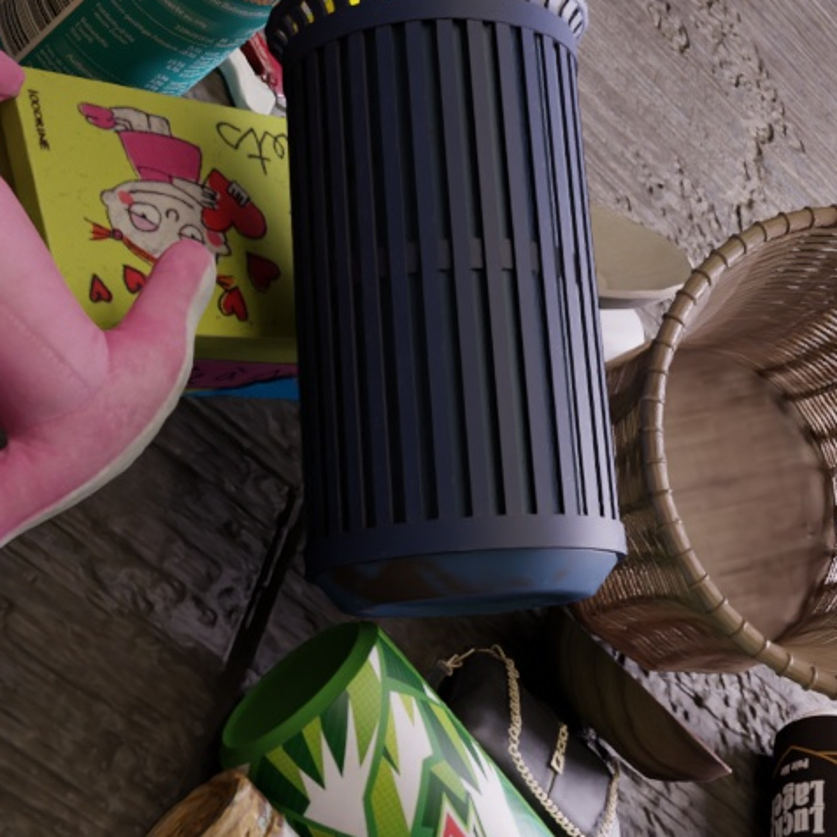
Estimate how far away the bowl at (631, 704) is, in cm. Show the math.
Endpoints: (551, 615), (720, 778)
Real size ≈ 11.6 cm
Apparent size = √((720 - 551)² + (778 - 615)²) = 235 px
Focal length ≈ 1610 px
Depth = focal length × real size / apparent size = 1610 × 11.6 / 235 = 79.5 cm
